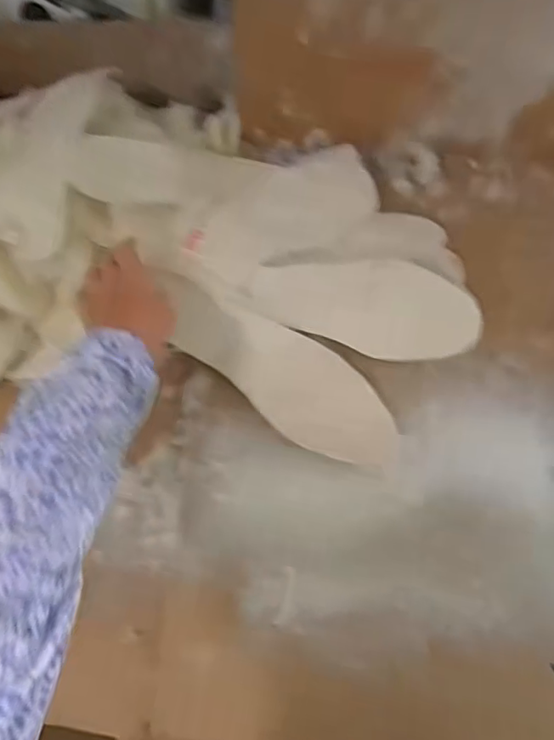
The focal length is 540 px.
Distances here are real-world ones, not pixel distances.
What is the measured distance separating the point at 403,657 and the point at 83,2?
78.9 centimetres

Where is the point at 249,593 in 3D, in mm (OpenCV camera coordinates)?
(-23, 189, 460)

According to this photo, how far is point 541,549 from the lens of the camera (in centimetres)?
47.2

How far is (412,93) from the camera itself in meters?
0.612

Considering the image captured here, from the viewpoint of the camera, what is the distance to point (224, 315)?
507mm

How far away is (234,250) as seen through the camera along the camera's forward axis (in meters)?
0.507

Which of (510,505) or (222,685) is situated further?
(510,505)

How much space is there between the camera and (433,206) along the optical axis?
2.014ft

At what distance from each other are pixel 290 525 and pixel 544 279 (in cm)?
36.5

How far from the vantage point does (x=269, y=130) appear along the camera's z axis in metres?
0.666

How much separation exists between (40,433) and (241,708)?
27.6 centimetres

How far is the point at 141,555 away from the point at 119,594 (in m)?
0.037

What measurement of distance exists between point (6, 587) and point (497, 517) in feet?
1.277

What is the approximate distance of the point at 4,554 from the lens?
0.901 ft

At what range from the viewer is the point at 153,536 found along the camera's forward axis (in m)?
0.509

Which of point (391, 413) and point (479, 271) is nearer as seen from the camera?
point (391, 413)

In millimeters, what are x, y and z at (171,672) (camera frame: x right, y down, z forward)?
(-85, 242, 436)

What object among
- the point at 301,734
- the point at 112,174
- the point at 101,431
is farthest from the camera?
the point at 112,174

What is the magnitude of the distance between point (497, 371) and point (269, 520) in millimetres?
266

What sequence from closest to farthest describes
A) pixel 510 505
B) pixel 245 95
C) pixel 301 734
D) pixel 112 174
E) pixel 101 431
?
1. pixel 101 431
2. pixel 301 734
3. pixel 510 505
4. pixel 112 174
5. pixel 245 95

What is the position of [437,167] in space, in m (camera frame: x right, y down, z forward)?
(0.190, -0.239, 0.645)

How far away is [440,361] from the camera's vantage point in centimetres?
54.3

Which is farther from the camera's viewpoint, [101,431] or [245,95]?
[245,95]
